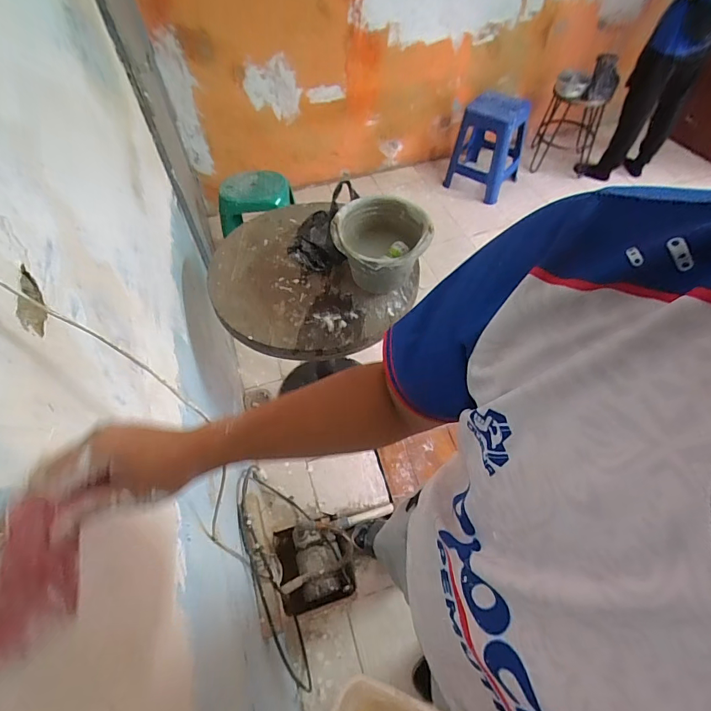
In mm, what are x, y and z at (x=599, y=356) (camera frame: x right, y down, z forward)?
(123, 0, 210)

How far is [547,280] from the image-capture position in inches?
8.89

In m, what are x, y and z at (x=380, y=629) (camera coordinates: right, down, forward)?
(0.076, 0.846, 1.290)

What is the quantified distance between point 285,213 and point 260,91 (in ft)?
4.948

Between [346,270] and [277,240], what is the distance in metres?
0.261

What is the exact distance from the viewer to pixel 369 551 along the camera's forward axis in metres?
1.424

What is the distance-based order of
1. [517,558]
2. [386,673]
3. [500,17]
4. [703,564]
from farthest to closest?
[500,17], [386,673], [517,558], [703,564]

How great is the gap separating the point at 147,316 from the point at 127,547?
0.434 meters

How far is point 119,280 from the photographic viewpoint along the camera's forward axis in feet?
2.316

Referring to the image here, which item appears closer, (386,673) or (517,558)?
(517,558)

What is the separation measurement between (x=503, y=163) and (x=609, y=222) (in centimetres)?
258.8

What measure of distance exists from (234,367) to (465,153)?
1.909m

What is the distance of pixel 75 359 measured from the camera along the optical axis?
1.579ft

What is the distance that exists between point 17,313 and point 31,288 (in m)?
0.048

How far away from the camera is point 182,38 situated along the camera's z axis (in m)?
1.993

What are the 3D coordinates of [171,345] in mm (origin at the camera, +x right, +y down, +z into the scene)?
(-406, -23, 922)

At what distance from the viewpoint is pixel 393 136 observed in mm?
2613

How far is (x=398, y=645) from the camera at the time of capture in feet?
4.121

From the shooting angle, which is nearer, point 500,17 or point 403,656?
point 403,656

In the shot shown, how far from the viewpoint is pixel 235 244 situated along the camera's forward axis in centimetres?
125.9

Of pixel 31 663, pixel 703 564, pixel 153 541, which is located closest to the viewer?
pixel 703 564

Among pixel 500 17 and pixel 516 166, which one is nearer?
pixel 500 17

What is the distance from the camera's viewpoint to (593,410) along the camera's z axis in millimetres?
212
